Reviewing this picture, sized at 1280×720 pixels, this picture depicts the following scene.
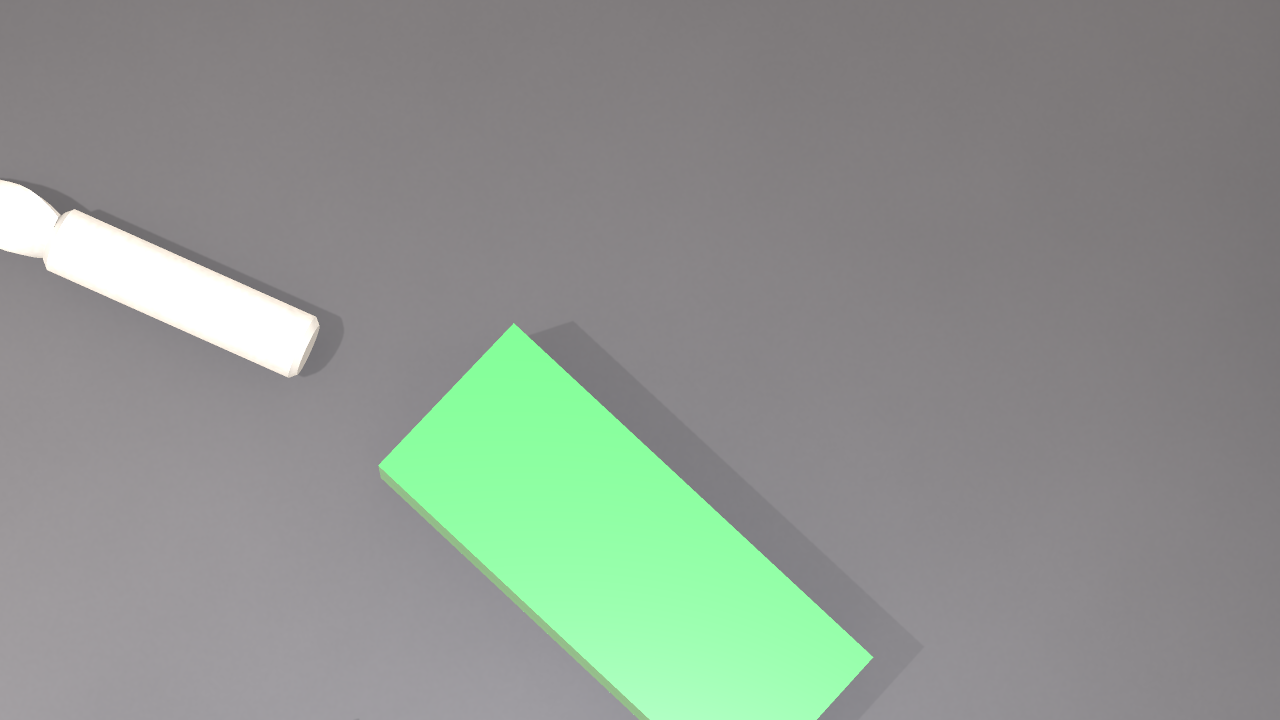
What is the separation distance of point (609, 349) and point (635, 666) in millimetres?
47

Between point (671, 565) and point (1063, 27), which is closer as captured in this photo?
point (671, 565)

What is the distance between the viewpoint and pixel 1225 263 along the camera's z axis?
41.8cm

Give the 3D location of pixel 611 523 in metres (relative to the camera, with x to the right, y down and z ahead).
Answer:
(-0.004, 0.021, 0.392)

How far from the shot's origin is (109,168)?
41.0 cm

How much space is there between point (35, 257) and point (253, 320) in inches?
1.27

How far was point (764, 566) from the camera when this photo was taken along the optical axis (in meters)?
0.39

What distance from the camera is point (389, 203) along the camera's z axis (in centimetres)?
41.2

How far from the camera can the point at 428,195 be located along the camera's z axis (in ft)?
1.35

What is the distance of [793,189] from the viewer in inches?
16.38

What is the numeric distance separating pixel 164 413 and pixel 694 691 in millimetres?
82

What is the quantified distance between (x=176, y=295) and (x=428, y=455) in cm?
4.1

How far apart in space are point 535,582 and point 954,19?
10.1cm

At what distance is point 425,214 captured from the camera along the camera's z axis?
0.41 meters

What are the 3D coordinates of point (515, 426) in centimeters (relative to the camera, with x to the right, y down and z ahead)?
(-1.6, 0.9, 39.3)

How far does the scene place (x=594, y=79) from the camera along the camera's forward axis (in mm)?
416

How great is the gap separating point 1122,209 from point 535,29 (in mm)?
86

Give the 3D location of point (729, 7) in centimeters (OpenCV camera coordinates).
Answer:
(1.3, -5.0, 41.9)

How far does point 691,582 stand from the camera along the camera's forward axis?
0.39m

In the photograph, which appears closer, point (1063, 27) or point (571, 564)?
point (571, 564)
